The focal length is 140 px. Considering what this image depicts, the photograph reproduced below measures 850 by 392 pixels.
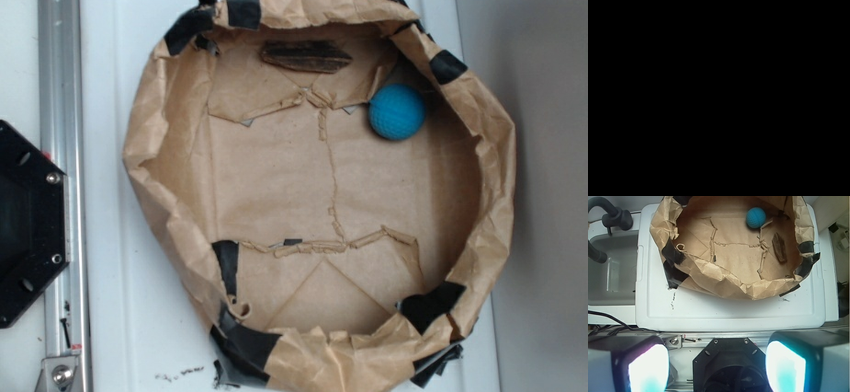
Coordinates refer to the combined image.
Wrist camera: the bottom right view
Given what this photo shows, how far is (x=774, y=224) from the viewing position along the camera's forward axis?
0.294 meters

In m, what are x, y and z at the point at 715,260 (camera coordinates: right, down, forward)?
(0.007, -0.077, 0.293)

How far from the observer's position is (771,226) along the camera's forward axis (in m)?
0.295

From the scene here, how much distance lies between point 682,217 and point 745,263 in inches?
7.04

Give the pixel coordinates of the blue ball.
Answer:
[755, 217]

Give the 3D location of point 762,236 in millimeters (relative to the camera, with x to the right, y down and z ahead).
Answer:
(114, -135, 298)

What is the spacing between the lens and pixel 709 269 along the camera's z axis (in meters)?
0.188

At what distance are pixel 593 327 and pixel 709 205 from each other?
1.316ft

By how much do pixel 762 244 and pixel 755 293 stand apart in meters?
0.157

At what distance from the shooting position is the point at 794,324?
0.288 m

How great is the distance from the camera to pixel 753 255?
296 millimetres

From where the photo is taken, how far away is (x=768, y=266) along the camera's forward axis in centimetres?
29.1

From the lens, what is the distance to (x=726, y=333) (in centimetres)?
29.1

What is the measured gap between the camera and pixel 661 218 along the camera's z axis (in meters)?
0.208

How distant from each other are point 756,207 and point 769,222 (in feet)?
0.160
